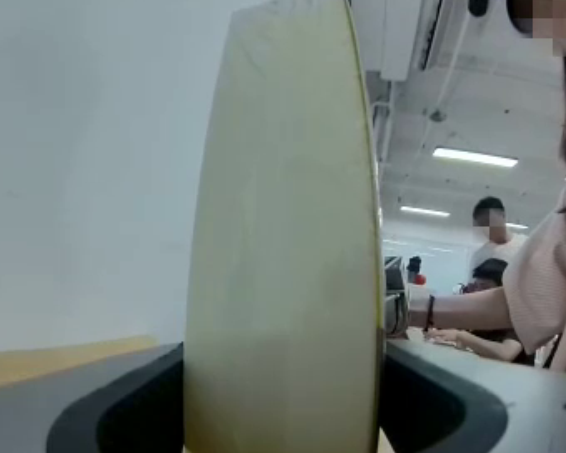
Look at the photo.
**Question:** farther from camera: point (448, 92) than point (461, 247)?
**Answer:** no

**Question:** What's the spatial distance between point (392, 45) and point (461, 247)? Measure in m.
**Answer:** 5.37 meters

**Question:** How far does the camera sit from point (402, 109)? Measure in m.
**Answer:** 3.25 meters

